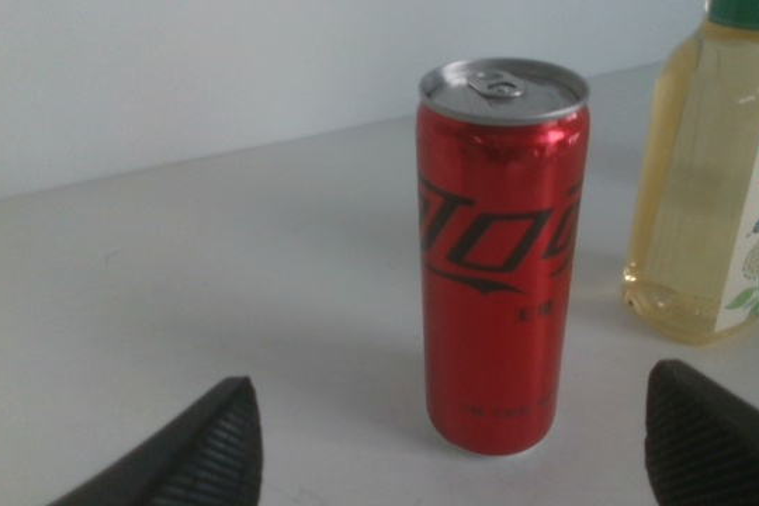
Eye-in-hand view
gripper opening for the can: 2.1in
true length of the can: 6.1in
the can-the tea bottle closer to camera: the can
